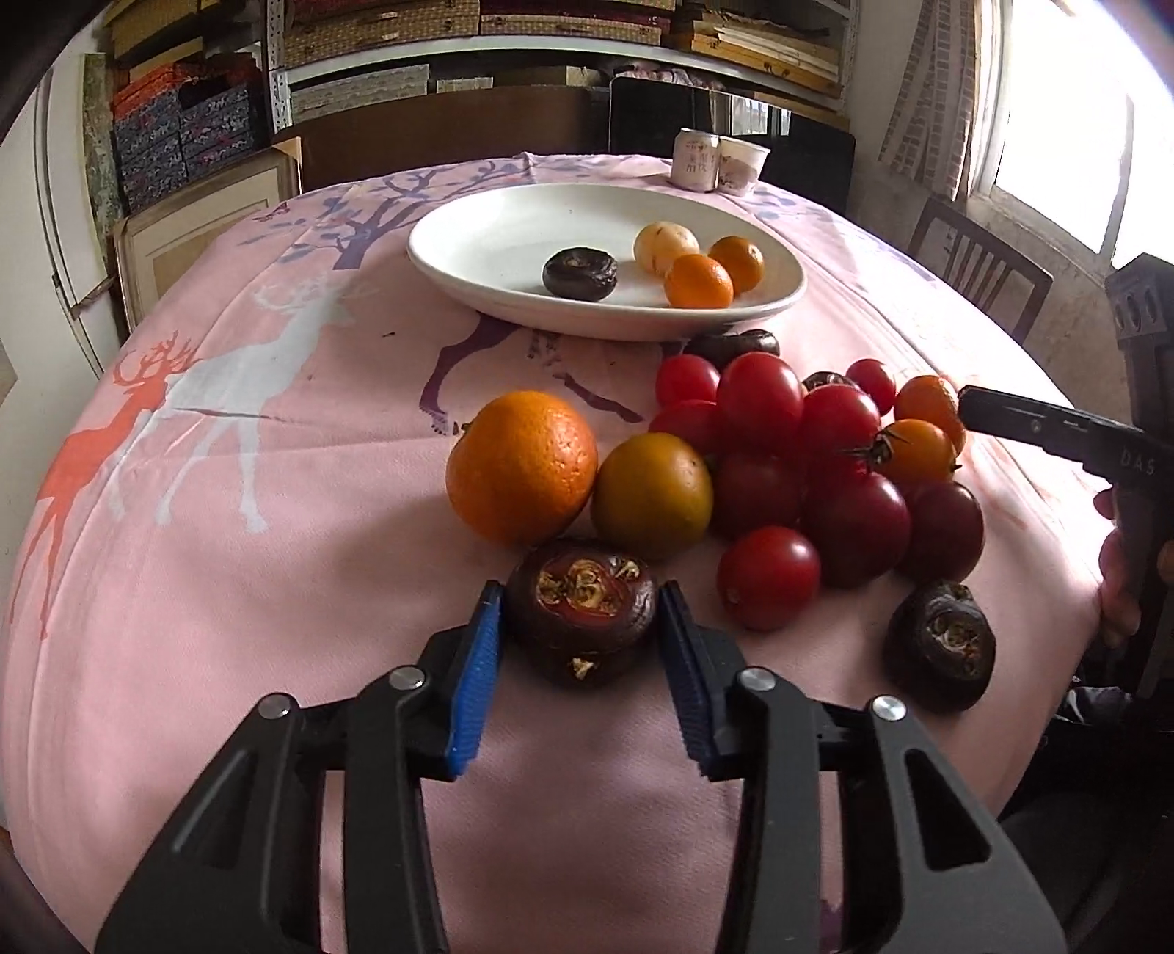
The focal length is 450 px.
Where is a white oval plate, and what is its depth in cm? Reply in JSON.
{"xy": [470, 243], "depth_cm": 28.4}
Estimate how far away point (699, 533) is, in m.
0.126
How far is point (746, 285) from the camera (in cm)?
25.0
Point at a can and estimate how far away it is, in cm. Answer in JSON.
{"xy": [694, 160], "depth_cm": 48.6}
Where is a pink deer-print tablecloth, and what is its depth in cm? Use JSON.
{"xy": [243, 588], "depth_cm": 11.7}
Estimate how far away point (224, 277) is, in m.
0.291
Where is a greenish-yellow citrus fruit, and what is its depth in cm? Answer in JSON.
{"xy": [651, 494], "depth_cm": 11.9}
